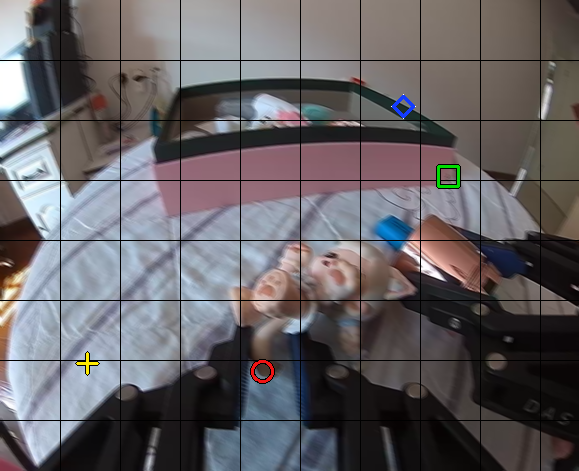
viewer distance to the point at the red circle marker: 93 millimetres
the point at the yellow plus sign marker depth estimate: 92 millimetres
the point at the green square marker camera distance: 268 millimetres
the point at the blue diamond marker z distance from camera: 283 millimetres
